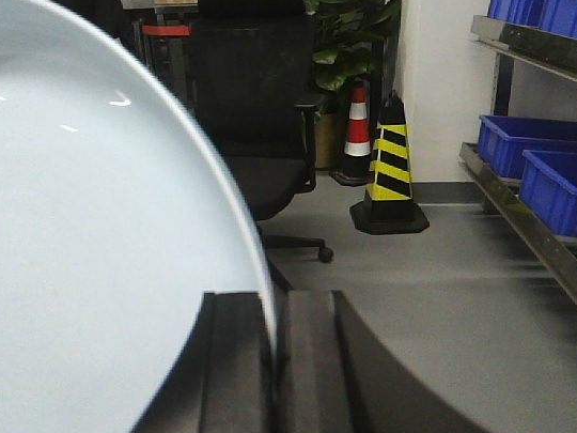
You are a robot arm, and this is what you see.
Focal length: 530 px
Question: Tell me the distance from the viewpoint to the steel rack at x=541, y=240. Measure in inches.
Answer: It's about 63.9 in away.

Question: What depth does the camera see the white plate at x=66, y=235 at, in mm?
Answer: About 154 mm.

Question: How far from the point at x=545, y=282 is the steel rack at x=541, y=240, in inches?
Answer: About 18.4 in apart.

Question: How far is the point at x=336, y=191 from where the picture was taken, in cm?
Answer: It's about 287.1 cm away.

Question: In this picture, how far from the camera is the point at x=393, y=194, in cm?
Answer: It's roughly 237.8 cm from the lens.

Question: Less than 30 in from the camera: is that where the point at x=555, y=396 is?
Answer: no

